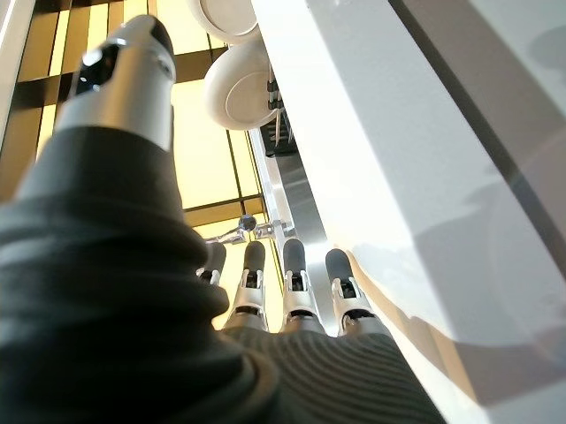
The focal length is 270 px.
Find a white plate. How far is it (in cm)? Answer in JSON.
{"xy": [236, 96], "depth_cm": 49.1}
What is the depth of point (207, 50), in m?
0.97
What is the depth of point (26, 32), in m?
1.05
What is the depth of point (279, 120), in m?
0.59
